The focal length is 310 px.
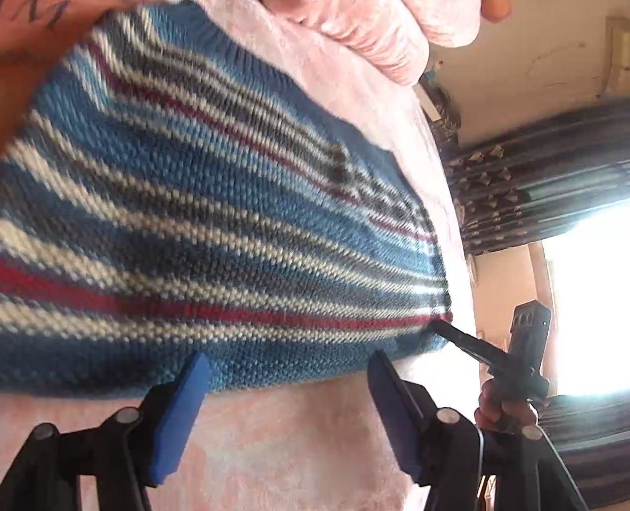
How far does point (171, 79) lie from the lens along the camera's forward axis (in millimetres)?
136

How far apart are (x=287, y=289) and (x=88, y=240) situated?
110 millimetres

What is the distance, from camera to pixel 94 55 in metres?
0.097

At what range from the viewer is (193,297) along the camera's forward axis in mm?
128

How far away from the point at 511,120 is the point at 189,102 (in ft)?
10.222

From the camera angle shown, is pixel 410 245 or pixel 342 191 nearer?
pixel 342 191

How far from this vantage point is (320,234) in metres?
0.206

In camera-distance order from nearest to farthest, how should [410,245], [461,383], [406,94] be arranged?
[410,245] → [461,383] → [406,94]

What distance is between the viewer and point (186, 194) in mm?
132

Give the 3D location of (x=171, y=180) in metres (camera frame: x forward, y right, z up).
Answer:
(0.128, -0.065, 0.036)

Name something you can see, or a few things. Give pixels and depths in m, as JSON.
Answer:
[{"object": "pink blanket", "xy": [286, 477], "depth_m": 0.167}, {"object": "striped knit sweater", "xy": [196, 231], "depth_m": 0.133}]

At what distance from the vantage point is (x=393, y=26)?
0.432m

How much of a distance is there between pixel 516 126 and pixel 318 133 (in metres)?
3.039

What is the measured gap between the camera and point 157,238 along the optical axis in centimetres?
11.8

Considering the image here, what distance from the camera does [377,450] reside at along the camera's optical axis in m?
0.261

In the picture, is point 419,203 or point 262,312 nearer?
point 262,312

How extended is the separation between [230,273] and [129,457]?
0.329 feet

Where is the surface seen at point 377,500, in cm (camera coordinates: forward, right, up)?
(24.2, 7.2, -25.1)
